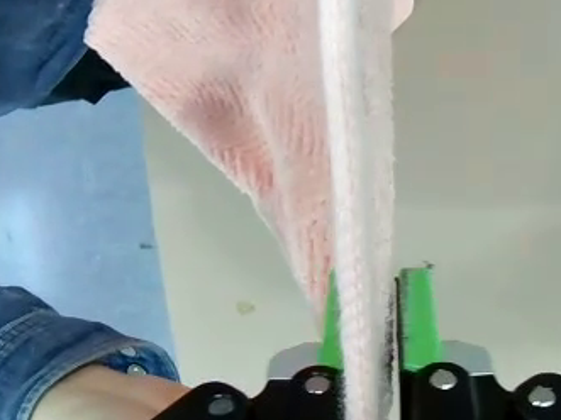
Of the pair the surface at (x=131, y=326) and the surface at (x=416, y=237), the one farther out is the surface at (x=131, y=326).
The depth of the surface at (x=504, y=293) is 0.544 m.
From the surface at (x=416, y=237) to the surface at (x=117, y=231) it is 1.459 m.
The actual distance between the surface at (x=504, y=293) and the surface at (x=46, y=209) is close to 1.741 m.
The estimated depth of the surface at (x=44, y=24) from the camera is 0.495 m.
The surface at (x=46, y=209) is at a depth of 1.973 m.
